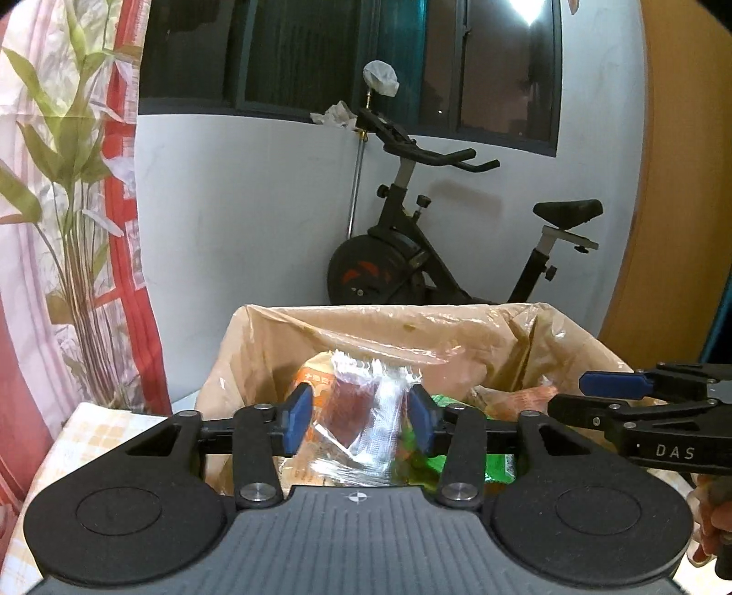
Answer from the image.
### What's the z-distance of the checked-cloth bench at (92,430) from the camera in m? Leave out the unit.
0.354

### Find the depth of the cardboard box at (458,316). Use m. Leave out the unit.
0.306

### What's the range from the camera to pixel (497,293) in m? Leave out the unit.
1.367

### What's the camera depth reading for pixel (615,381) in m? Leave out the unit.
0.190

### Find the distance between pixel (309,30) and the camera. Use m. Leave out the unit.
1.204

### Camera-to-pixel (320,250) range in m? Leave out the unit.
1.538

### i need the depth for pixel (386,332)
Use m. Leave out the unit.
0.296

